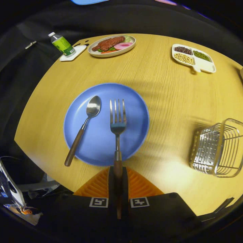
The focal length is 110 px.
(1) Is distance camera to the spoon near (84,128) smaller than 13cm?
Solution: no
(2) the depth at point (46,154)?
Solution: It's about 26.5cm away.
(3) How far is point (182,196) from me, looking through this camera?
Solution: Roughly 15.7cm.
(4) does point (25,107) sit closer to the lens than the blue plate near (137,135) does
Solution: no
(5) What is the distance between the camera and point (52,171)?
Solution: Depth: 24.3cm.
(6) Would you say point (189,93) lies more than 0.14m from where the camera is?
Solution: yes
